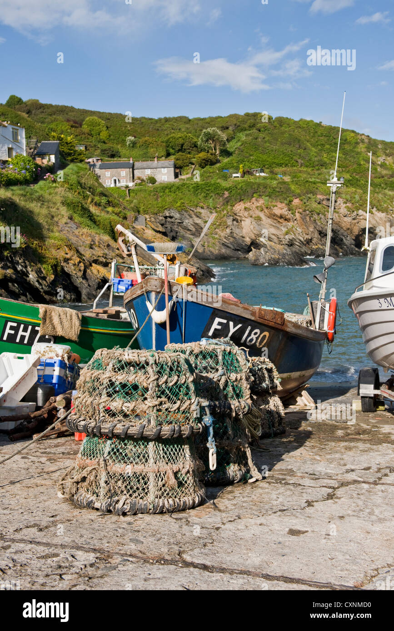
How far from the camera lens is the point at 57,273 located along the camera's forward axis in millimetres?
31906

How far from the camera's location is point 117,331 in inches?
517

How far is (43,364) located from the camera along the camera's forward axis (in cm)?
859

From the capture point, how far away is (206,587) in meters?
3.15

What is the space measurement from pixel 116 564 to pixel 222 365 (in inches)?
104

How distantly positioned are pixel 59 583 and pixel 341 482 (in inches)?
117

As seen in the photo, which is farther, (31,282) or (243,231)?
(243,231)

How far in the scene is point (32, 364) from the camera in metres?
7.64

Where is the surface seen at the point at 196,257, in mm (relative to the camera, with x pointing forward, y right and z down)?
(62156, -103, -6592)

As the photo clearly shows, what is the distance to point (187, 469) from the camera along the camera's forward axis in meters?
4.53

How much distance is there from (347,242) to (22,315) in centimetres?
6573

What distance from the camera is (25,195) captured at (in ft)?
122

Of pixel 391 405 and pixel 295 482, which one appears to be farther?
pixel 391 405

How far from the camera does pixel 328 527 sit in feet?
13.4

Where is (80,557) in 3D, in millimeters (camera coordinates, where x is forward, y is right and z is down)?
(3549, -750, 1563)

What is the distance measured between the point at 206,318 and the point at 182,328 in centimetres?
44

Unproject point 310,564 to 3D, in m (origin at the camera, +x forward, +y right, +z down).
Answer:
(3.46, 0.71, 1.57)

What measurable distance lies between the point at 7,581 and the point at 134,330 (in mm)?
8284

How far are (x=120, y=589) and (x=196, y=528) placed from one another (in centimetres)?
109

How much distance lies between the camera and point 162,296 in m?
9.21
